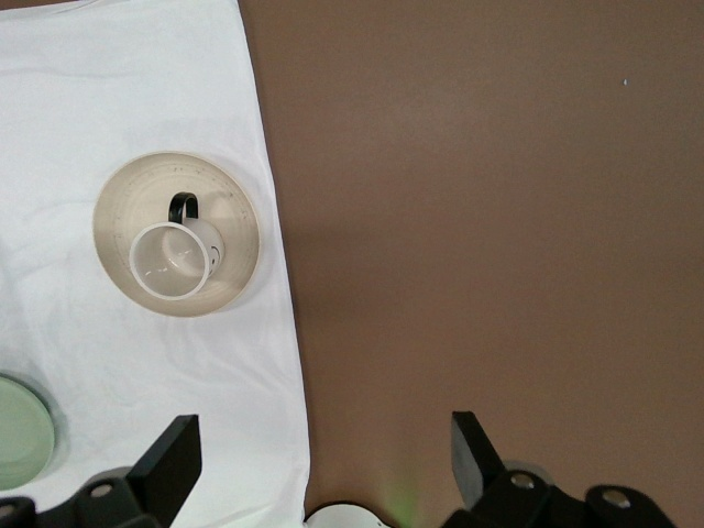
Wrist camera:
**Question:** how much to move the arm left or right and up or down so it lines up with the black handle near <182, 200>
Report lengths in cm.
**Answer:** left: 19.8, then up: 9.7

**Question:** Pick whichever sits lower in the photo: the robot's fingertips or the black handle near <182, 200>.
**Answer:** the robot's fingertips

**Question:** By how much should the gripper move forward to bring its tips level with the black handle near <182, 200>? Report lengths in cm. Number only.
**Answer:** 37.4

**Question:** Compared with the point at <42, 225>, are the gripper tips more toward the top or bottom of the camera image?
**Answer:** bottom

